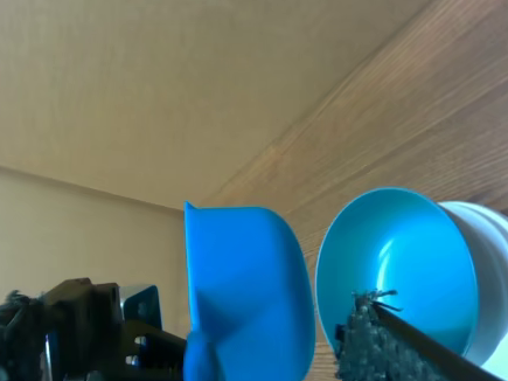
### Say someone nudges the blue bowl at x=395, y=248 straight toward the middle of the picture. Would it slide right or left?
Left.

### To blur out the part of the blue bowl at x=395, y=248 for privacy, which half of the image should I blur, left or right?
Right.

